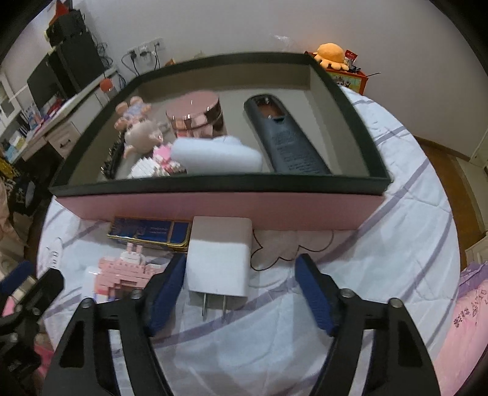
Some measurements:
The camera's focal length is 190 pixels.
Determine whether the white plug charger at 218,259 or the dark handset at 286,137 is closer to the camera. The white plug charger
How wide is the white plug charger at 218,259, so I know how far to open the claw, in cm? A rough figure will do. Roughly 4 cm
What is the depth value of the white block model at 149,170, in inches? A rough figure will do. Roughly 5 in
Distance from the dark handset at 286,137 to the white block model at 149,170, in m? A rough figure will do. Roughly 0.12 m
